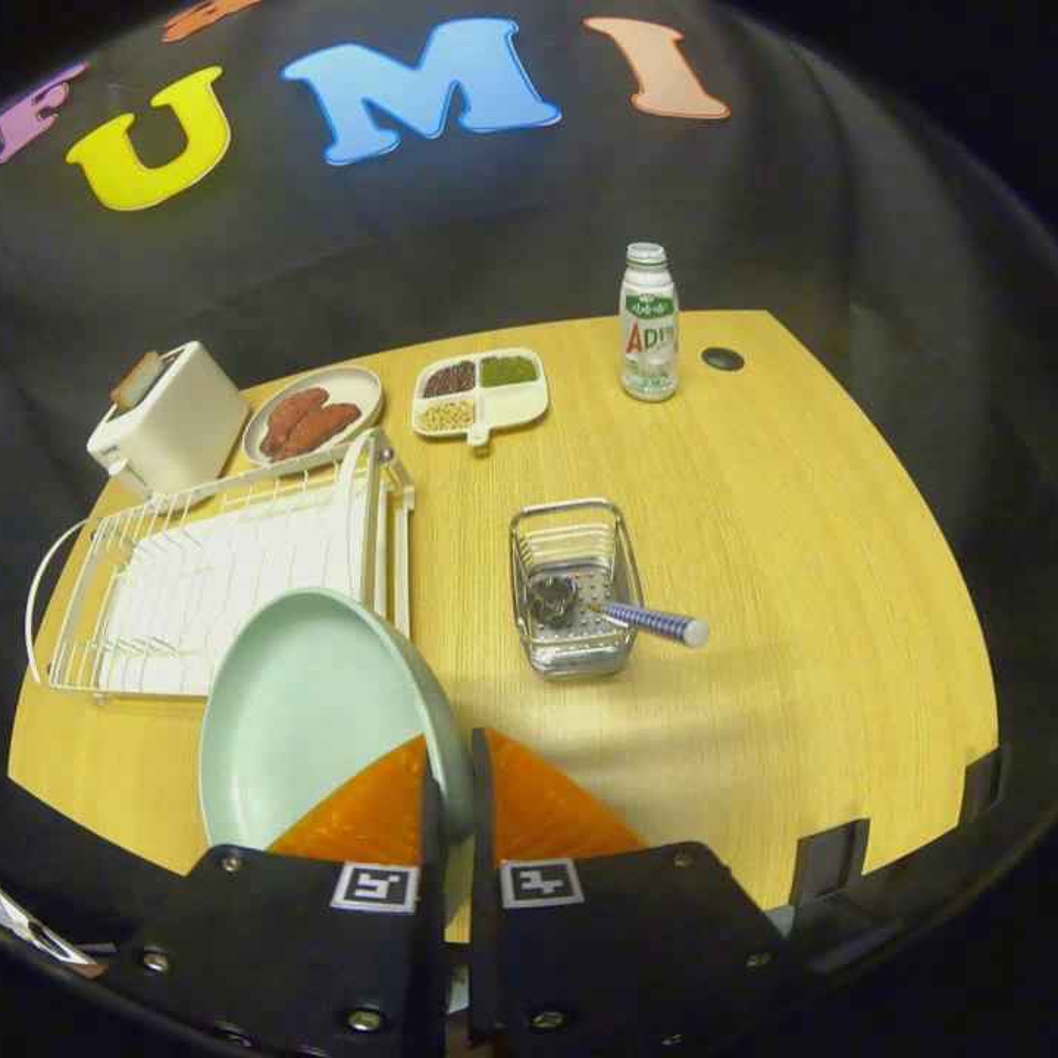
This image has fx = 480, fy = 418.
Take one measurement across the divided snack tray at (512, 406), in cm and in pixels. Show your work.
True size ≈ 15.9 cm
Opposite edges: (411, 411), (547, 385)
Size in the image = √((547 − 411)² + (411 − 385)²) = 138 px
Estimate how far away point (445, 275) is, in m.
0.634
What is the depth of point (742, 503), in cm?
37.3
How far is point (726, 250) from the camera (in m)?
0.546
